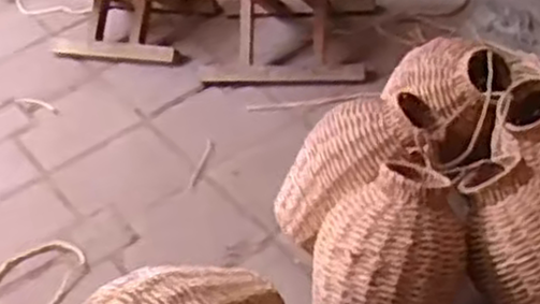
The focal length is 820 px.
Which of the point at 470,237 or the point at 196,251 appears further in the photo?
the point at 196,251

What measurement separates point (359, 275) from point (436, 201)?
0.124m

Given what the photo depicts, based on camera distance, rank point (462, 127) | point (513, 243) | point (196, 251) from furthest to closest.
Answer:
point (196, 251), point (462, 127), point (513, 243)

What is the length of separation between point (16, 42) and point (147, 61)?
0.370 meters

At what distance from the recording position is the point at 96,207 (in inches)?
54.80

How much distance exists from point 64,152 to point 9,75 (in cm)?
33.0

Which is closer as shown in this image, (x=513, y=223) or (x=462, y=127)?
(x=513, y=223)

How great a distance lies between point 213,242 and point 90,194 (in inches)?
10.79

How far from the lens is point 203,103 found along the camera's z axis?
61.85 inches

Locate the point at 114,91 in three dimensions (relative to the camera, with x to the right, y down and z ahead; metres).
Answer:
(-0.305, -0.119, 1.651)

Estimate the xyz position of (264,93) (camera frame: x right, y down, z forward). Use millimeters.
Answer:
(-9, -111, 1573)

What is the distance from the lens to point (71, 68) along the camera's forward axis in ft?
5.711

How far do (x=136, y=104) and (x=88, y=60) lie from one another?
216 millimetres

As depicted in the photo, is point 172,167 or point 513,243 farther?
point 172,167

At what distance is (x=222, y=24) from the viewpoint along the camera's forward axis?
1.813m

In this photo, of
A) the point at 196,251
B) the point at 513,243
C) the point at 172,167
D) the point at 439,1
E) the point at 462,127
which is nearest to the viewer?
the point at 513,243

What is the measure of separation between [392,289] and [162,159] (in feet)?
2.186

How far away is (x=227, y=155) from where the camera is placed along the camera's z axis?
144.0 centimetres

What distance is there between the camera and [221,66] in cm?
165.1

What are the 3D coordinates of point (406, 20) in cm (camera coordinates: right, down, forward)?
(28.6, -27.4, 169.2)

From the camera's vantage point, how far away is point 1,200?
57.24 inches

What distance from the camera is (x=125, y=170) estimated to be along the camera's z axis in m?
1.457

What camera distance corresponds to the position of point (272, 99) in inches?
60.97
